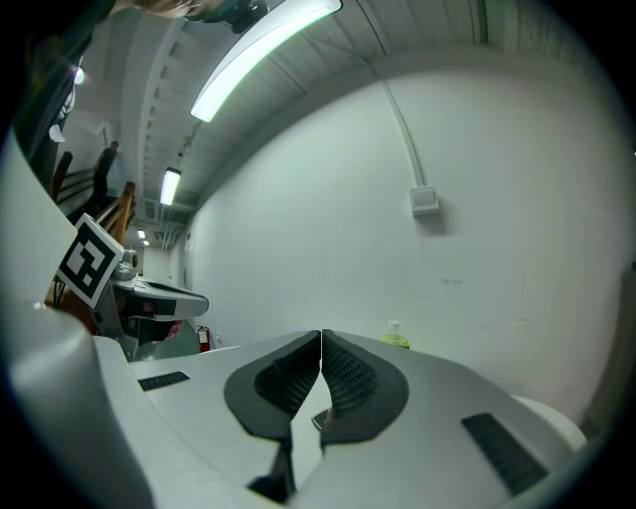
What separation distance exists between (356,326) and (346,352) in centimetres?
53.4

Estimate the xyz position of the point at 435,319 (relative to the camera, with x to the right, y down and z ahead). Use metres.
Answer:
(0.369, 0.209, 0.397)

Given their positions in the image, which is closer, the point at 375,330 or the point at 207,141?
the point at 375,330

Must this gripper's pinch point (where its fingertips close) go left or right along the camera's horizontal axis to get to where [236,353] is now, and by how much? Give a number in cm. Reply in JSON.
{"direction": "left", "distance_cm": 4.3}

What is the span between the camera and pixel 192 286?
82.95 inches

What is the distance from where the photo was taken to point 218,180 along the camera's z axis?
1799 mm

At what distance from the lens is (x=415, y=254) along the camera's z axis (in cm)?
45.9

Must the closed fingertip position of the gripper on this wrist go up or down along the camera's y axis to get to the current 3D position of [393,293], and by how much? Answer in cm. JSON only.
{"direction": "down", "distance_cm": 8.2}

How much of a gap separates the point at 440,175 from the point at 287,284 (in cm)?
83.2

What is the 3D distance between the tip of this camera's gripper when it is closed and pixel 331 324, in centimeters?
56.1

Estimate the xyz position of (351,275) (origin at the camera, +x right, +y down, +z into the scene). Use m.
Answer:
(0.116, 0.083, 0.585)

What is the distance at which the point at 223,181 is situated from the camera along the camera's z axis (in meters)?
1.646

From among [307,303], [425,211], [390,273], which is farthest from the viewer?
[307,303]

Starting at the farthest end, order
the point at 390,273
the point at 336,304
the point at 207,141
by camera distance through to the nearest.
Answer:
the point at 207,141, the point at 336,304, the point at 390,273

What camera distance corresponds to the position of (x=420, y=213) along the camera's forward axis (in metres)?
0.440

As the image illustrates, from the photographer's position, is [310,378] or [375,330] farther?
[375,330]

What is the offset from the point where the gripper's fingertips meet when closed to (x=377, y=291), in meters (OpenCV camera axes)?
(0.208, 0.081, 0.415)

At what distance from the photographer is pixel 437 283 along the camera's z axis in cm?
41.0

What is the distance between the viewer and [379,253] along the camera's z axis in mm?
532

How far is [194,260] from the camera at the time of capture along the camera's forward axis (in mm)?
2086

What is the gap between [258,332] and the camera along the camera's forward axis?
0.897 meters

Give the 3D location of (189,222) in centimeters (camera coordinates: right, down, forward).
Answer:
(-307.2, -76.1, 278.4)

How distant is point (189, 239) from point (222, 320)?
2408 millimetres

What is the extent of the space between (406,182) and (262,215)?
876 mm

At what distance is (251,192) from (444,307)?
1393 millimetres

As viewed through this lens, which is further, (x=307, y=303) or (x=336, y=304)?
(x=307, y=303)

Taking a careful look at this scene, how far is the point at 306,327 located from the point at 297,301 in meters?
0.134
